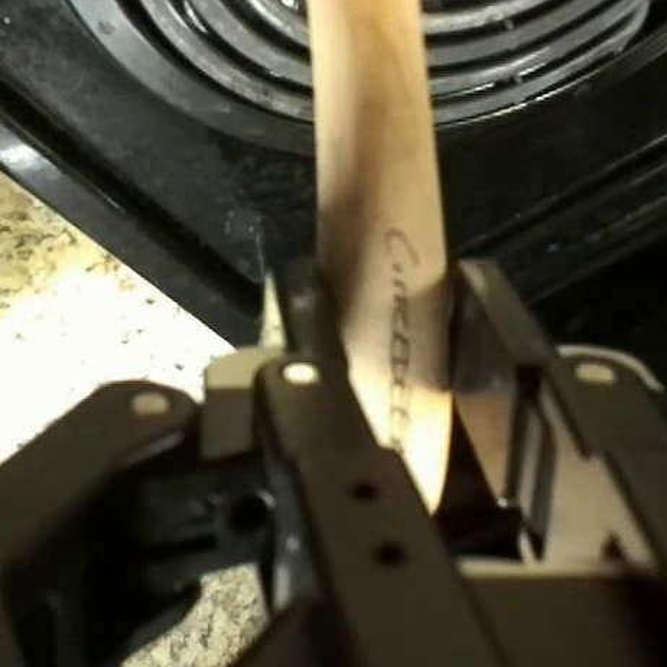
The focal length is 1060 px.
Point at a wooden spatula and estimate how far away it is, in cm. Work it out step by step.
Pixel: (378, 169)
Endpoints: (315, 112), (429, 101)
Size in the image = √((429 − 315)² + (112 − 101)²) = 115 px
Real size ≈ 1.7 cm
Distance = focal length × real size / size in the image = 1060 × 1.7 / 115 = 15.7 cm
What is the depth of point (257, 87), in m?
0.307
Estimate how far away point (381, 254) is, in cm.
15.8
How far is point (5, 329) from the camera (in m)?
0.469
